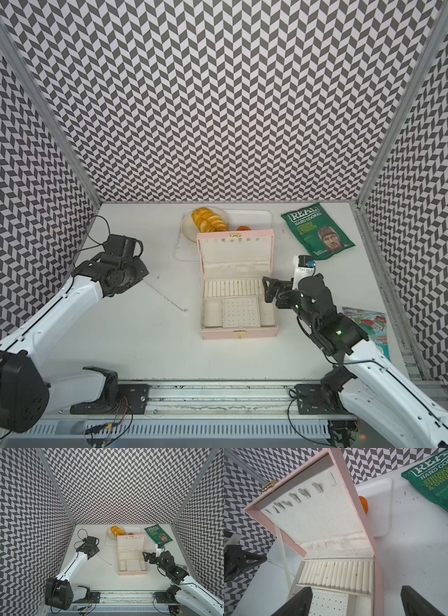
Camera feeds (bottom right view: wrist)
Query: how far the lid hooks @ (x=302, y=493) from gripper fingers
Give it in meters.
Result: 0.146 m
